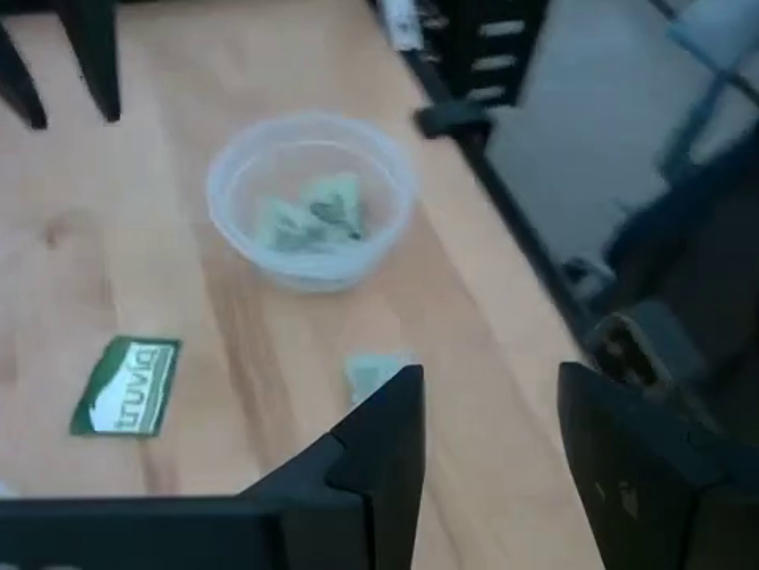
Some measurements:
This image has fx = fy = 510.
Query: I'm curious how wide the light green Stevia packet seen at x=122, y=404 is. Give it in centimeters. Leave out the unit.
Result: 3.9
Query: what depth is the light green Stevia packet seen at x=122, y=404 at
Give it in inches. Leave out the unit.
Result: 9.7
